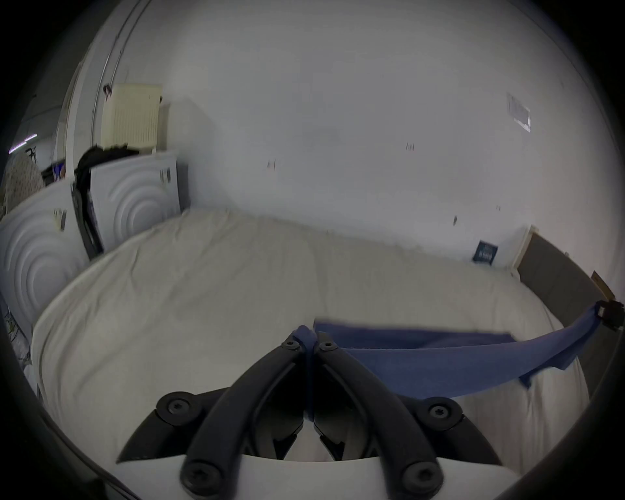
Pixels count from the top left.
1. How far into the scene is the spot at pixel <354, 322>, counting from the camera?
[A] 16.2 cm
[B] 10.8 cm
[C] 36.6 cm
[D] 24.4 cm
[C] 36.6 cm
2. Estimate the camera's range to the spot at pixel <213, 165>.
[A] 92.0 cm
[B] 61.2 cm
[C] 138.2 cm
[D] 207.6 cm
[A] 92.0 cm
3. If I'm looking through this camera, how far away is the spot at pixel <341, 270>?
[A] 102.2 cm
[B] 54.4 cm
[B] 54.4 cm
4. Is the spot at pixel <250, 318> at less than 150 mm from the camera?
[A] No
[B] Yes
[A] No
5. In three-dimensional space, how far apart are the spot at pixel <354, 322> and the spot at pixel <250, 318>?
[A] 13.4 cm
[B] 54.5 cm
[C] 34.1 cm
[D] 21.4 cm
[D] 21.4 cm
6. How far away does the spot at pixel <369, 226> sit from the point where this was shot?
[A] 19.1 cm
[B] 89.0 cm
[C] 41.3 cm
[B] 89.0 cm
